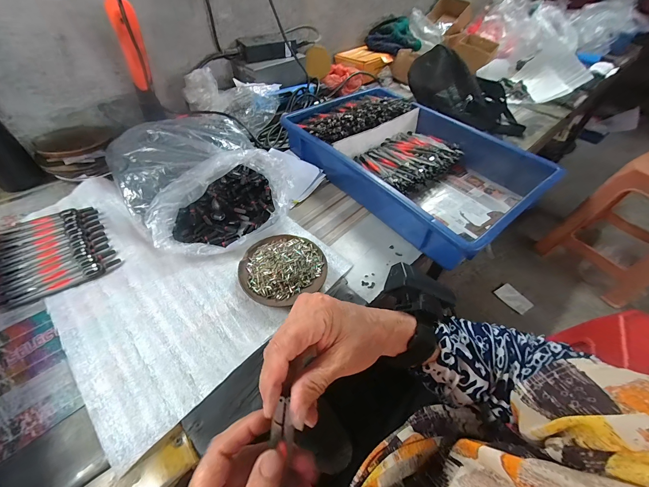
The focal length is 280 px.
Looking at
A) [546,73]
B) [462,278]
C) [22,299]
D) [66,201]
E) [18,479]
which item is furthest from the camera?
[462,278]

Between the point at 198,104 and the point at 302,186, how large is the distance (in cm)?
30.6

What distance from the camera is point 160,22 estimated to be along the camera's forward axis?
0.548 meters

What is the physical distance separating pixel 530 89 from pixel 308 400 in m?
1.268

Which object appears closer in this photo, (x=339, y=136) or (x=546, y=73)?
(x=339, y=136)

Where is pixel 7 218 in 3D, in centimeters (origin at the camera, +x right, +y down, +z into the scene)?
(-49.9, -3.9, 44.2)

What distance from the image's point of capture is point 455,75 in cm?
70.3

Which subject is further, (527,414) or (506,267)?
(506,267)

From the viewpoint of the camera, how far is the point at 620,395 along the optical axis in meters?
0.203

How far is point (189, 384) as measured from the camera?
0.287 m

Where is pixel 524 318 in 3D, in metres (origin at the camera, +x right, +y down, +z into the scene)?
(0.780, 0.292, 1.098)

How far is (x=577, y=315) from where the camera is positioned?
111.2 cm

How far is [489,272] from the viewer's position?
123.8 cm

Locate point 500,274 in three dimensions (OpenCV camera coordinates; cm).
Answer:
(76.7, 13.6, 122.9)

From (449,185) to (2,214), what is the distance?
75.8cm

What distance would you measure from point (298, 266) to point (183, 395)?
0.606 ft

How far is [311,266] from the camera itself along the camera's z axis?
379 millimetres

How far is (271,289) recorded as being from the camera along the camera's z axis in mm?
356

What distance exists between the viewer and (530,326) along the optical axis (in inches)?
43.40

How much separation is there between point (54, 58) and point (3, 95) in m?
0.099

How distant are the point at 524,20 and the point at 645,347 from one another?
3.858 ft

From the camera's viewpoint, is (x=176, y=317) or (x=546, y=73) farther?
(x=546, y=73)

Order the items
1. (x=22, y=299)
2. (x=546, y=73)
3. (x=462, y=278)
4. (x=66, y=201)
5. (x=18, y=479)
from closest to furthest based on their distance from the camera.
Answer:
(x=18, y=479), (x=22, y=299), (x=66, y=201), (x=546, y=73), (x=462, y=278)
